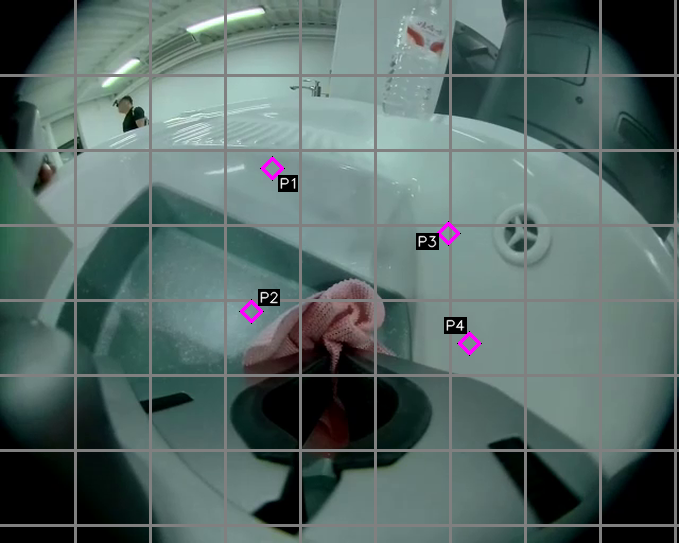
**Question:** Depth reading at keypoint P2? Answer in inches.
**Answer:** 3.8 inches

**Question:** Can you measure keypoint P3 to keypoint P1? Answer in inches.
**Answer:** 5.5 inches

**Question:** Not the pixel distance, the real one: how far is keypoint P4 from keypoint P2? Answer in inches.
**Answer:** 5.1 inches

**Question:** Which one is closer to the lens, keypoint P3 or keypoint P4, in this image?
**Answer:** keypoint P4

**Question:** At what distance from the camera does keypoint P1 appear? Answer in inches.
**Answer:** 4.5 inches

